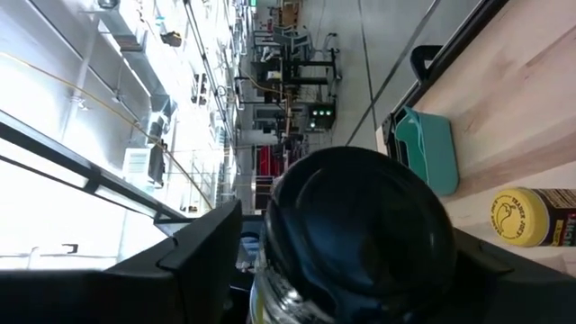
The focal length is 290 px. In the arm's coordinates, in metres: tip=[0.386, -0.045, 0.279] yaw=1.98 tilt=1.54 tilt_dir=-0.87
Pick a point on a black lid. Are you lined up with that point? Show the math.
Black lid: pixel (361, 224)
Where the gripper would land if it went straight down: right of the picture
Gap right in the picture ~ 0.031 m (measured parallel to the ground, though from here the point appears left of the landing spot)
Gap up in the picture ~ 0.028 m
Picture right, in the arm's axes = (cos(yaw), sin(yaw)) = (cos(1.98), sin(1.98)) = (-0.398, 0.917)
Picture up, in the arm's axes = (-sin(yaw), cos(yaw)) = (-0.917, -0.398)
Move = gap right * picture right + gap up * picture up = 0.031 * (-0.398, 0.917) + 0.028 * (-0.917, -0.398) = (-0.038, 0.017) m
Target = tip + move = (0.386, -0.045) + (-0.038, 0.017) = (0.348, -0.028) m
Distance to move = sqrt((-0.038)**2 + 0.017**2) = 0.042 m
Lined up (within 0.02 m)? 0.042 >= 0.02, so no
